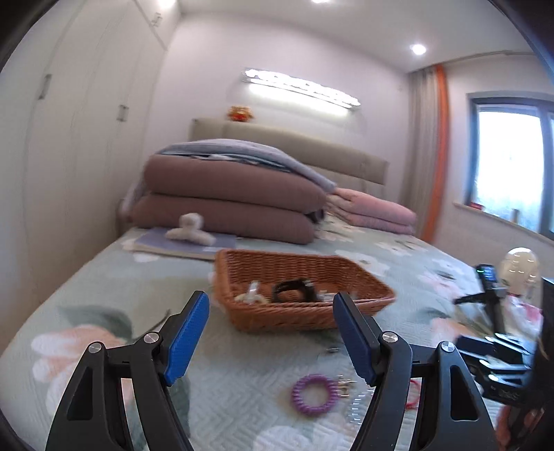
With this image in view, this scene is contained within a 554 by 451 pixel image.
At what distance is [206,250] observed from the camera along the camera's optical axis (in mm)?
493

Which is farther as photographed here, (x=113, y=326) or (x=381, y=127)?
(x=381, y=127)

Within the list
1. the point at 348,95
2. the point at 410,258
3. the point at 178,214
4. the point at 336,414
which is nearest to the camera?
the point at 336,414

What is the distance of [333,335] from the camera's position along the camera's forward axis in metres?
0.291

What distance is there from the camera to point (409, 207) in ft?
6.743

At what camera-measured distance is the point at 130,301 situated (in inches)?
10.65

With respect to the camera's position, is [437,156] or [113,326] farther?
[437,156]

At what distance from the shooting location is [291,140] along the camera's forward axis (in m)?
1.670

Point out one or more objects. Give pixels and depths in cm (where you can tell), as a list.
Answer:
- notebook [180, 245]: 49.8 cm
- fluffy white clip [190, 230]: 51.3 cm
- purple spiral hair tie [313, 393]
- black tripod [494, 304]
- brown wicker basket [373, 287]: 35.7 cm
- black hair clip [294, 285]: 33.3 cm

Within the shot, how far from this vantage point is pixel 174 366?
6.3 centimetres

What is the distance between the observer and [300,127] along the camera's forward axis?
181.5 cm

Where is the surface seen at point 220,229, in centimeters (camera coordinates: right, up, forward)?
(-16.1, 2.5, 64.4)

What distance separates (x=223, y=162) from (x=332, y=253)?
1.531 feet

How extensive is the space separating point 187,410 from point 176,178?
59.4cm

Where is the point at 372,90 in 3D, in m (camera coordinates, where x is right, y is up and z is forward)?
(1.108, 1.637, 1.777)

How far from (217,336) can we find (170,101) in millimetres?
2078

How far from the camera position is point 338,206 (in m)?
1.525

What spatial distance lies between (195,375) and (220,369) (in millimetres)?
30
